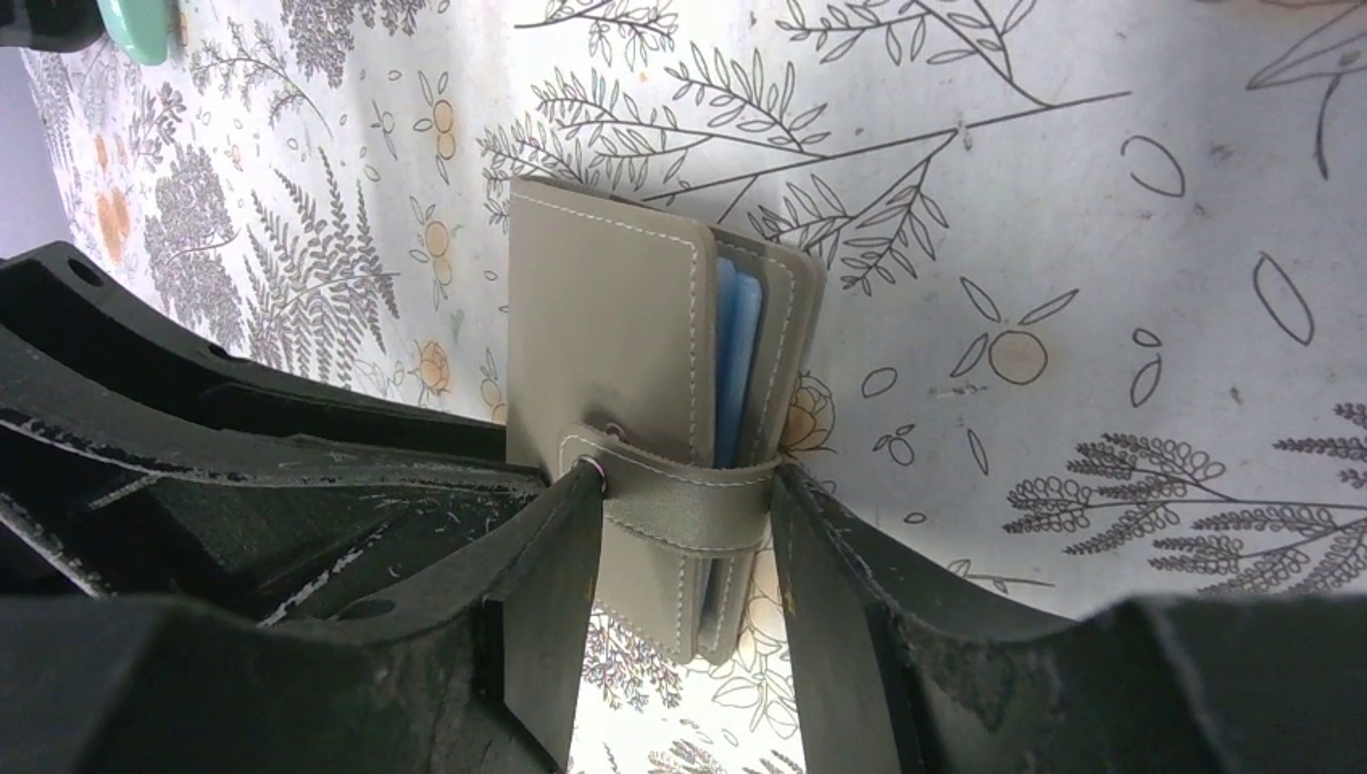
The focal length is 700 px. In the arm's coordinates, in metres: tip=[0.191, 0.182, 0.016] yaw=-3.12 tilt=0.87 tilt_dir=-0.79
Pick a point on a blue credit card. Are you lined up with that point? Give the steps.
Blue credit card: at (737, 286)
Where the gripper would land, going straight down: (686, 480)
Offset right in the picture ≈ 0.008 m
Offset up in the picture ≈ 0.041 m
Picture right, in the arm's axes = (cos(yaw), sin(yaw)) = (cos(-3.12), sin(-3.12)) = (-1.000, -0.022)
Picture up, in the arm's axes = (-sin(yaw), cos(yaw)) = (0.022, -1.000)
Move = offset right × picture right + offset up × picture up = 0.008 × (-1.000, -0.022) + 0.041 × (0.022, -1.000) = (-0.007, -0.041) m
Target = tip + move = (0.191, 0.182) + (-0.007, -0.041) = (0.184, 0.141) m
Distance to move = √((-0.007)² + (-0.041)²) = 0.042 m
Lined up (within 0.02 m)? 0.042 ≥ 0.02, so no
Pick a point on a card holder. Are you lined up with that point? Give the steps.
Card holder: at (610, 258)
Where the gripper would land, going straight down: (686, 480)
Offset right in the picture ≈ -0.019 m
Offset up in the picture ≈ 0.045 m
Picture right, in the arm's axes = (cos(yaw), sin(yaw)) = (cos(-3.12), sin(-3.12)) = (-1.000, -0.022)
Picture up, in the arm's axes = (-sin(yaw), cos(yaw)) = (0.022, -1.000)
Move = offset right × picture right + offset up × picture up = -0.019 × (-1.000, -0.022) + 0.045 × (0.022, -1.000) = (0.020, -0.045) m
Target = tip + move = (0.191, 0.182) + (0.020, -0.045) = (0.211, 0.137) m
Distance to move = √(0.020² + (-0.045)²) = 0.049 m
Lined up (within 0.02 m)? 0.049 ≥ 0.02, so no
